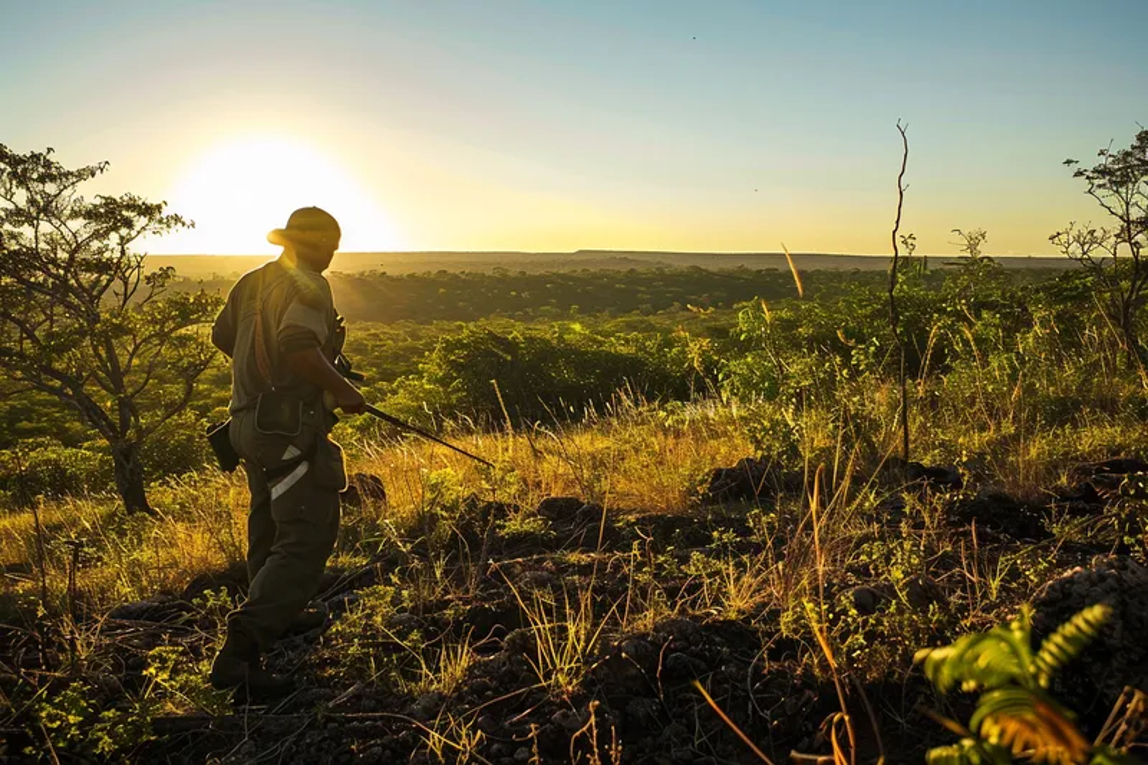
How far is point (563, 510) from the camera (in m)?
4.824
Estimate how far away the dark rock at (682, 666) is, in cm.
272.3
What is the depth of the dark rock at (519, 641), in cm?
293.0
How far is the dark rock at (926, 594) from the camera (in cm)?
287.7
